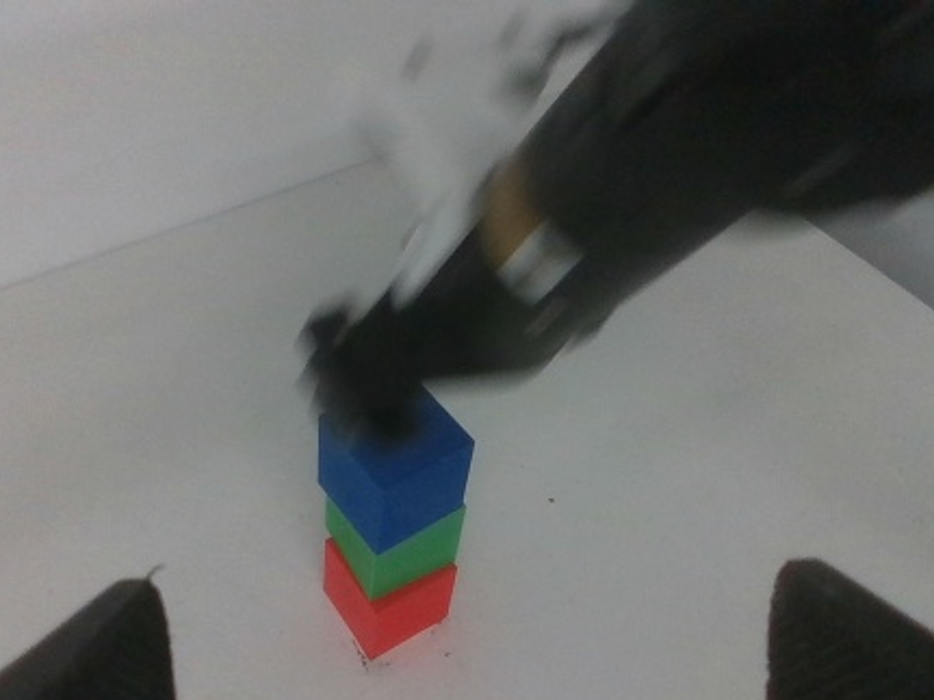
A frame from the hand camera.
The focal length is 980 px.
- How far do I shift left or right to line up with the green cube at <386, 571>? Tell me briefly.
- For the green cube at <386, 571>: 3 cm left.
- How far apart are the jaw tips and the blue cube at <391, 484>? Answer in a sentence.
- It's 29 cm.
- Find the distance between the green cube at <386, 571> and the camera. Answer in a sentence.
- It's roughly 46 cm from the lens.
